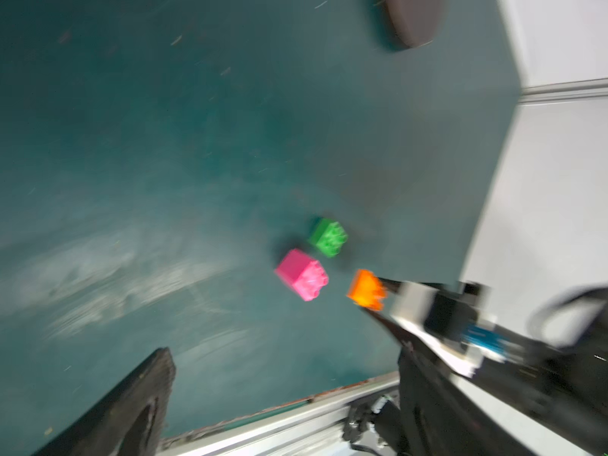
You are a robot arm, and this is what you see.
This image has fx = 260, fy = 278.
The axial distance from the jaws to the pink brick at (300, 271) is 151 mm.
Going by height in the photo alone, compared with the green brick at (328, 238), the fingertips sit lower.
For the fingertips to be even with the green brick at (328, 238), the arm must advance 197 mm.
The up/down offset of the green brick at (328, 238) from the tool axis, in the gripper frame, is 65 mm down.
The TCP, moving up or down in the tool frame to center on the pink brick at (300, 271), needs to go 75 mm down.
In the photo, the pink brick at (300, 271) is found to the right of the gripper.
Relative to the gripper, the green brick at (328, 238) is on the right.
